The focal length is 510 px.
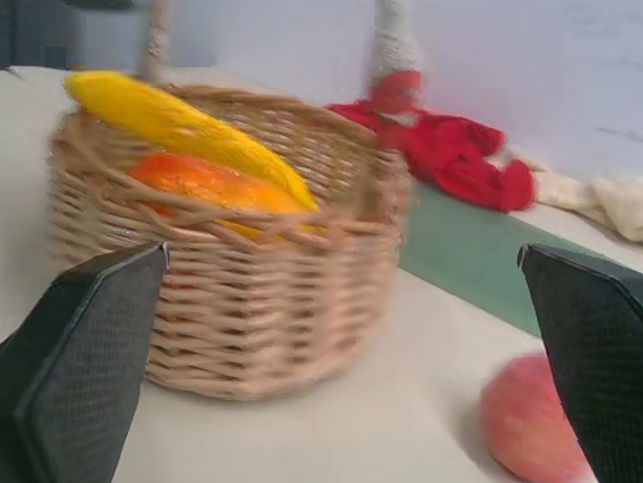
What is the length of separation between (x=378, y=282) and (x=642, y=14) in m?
0.574

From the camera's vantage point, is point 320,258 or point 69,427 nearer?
point 69,427

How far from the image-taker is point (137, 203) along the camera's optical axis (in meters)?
0.195

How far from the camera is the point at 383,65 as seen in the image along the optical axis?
0.654 feet

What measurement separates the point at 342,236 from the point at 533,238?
14.88 inches

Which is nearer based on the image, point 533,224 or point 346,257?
point 346,257

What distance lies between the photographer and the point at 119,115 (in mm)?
238

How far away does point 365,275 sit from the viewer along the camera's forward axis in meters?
0.227

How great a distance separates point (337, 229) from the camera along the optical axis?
0.680 ft

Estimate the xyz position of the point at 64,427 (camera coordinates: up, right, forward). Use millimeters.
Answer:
(-22, -31, 60)

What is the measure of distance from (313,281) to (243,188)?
5.6 centimetres

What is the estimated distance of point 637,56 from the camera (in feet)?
1.993

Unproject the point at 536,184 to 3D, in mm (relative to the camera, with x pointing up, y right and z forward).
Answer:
(66, 246, 590)

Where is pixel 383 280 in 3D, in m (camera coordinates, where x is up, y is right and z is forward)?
(-0.018, 0.029, 0.244)

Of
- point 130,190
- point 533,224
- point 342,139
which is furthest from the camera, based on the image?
point 533,224

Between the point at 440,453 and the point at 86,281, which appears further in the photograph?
the point at 440,453

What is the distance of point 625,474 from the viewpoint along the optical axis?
0.070 m

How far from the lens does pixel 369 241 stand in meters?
0.218

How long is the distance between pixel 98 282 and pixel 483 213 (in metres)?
0.545

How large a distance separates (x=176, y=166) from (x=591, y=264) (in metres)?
0.194

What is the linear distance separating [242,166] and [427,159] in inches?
15.26

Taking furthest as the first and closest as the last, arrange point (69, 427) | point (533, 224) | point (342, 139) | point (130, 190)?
1. point (533, 224)
2. point (342, 139)
3. point (130, 190)
4. point (69, 427)

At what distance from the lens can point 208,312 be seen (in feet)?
0.689
